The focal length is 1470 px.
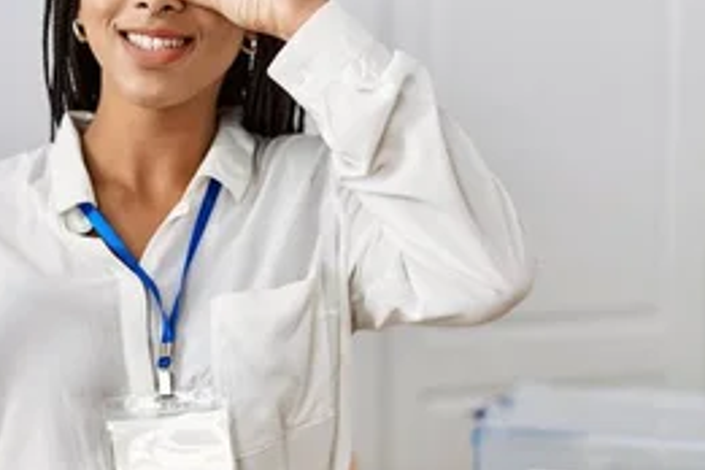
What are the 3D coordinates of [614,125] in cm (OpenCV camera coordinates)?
(52, -22, 297)

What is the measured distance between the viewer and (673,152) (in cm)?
304

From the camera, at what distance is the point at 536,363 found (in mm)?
2929

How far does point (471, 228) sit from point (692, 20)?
2.07 m

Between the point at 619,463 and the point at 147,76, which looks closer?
the point at 147,76

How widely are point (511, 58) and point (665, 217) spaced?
1.62ft

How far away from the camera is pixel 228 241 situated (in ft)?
3.83

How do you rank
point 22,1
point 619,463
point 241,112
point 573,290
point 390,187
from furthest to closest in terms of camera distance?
point 573,290 → point 22,1 → point 619,463 → point 241,112 → point 390,187

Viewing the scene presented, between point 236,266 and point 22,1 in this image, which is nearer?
point 236,266

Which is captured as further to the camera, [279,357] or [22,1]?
[22,1]

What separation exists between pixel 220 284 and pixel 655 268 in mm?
2028

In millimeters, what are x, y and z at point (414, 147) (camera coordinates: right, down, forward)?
(45, -64, 1074)

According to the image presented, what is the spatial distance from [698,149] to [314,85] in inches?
83.5

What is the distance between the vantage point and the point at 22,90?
2445 millimetres

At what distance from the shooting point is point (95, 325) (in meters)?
1.14

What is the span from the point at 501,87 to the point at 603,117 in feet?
0.82

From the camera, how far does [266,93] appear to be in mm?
1290

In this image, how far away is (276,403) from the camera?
3.75 ft

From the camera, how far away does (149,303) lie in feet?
3.74

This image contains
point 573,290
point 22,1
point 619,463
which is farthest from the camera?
point 573,290

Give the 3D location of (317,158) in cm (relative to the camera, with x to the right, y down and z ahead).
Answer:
(-3, -6, 123)

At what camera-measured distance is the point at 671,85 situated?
9.92 ft

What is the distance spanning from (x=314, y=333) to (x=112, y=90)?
258 millimetres
